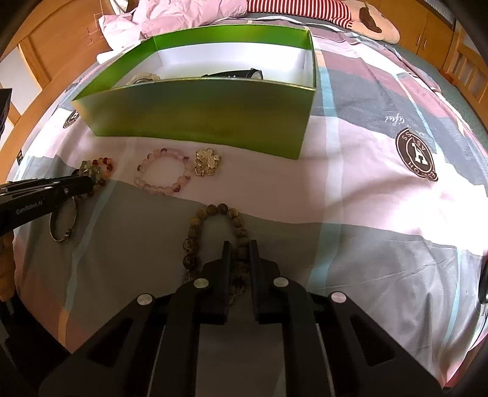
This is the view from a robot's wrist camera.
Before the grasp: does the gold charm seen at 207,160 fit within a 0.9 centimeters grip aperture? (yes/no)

No.

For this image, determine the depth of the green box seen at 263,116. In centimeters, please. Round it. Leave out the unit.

12

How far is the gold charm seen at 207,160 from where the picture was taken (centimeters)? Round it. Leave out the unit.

15

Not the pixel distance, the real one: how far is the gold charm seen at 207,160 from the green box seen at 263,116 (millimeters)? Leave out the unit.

58

